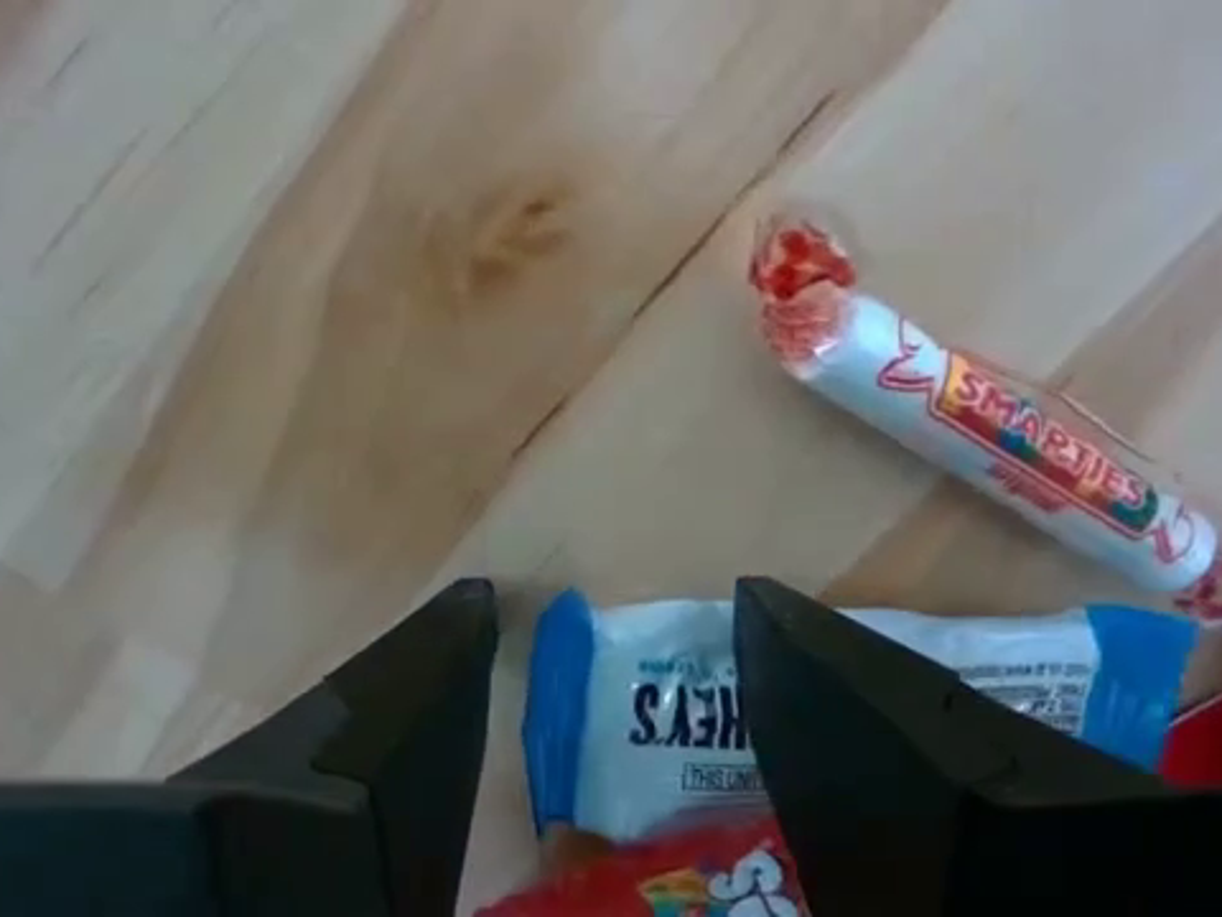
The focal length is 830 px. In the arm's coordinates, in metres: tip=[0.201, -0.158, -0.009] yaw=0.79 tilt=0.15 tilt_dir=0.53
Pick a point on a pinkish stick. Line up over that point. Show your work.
Pinkish stick: pixel (1011, 439)
Where the gripper would land: (615, 609)
Gap right in the image ≈ 0.043 m
Gap up in the image ≈ 0.026 m
Image right, in the arm's axes = (cos(yaw), sin(yaw)) = (cos(0.79), sin(0.79)) = (0.704, 0.710)
Image up, in the arm's axes = (-sin(yaw), cos(yaw)) = (-0.710, 0.704)
Move = gap right * image right + gap up * image up = 0.043 * (0.704, 0.710) + 0.026 * (-0.710, 0.704) = (0.012, 0.049) m
New position = tip + move = (0.201, -0.158) + (0.012, 0.049) = (0.213, -0.109) m
Distance to move = sqrt(0.012^2 + 0.049^2) = 0.050 m
Lined up to begin with (within 0.02 m)? 0.050 >= 0.02, so no
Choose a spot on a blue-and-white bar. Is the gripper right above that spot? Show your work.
Blue-and-white bar: pixel (1034, 668)
Where the gripper would land: (615, 609)
Gap right in the image ≈ 0.056 m
Gap up in the image ≈ -0.008 m
Image right, in the arm's axes = (cos(yaw), sin(yaw)) = (cos(0.79), sin(0.79)) = (0.704, 0.710)
Image up, in the arm's axes = (-sin(yaw), cos(yaw)) = (-0.710, 0.704)
Move = gap right * image right + gap up * image up = 0.056 * (0.704, 0.710) + (-0.008) * (-0.710, 0.704) = (0.045, 0.034) m
New position = tip + move = (0.201, -0.158) + (0.045, 0.034) = (0.246, -0.124) m
Distance to move = sqrt(0.045^2 + 0.034^2) = 0.056 m
Lined up (within 0.02 m)? 0.056 >= 0.02, so no
